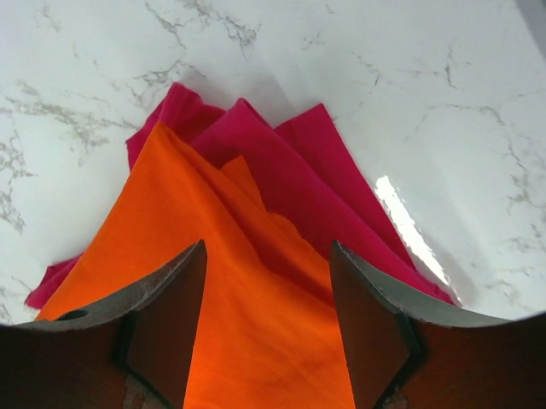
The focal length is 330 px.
The gap between the jaw tips and the orange cloth at (268,351) is about 7.5 cm.
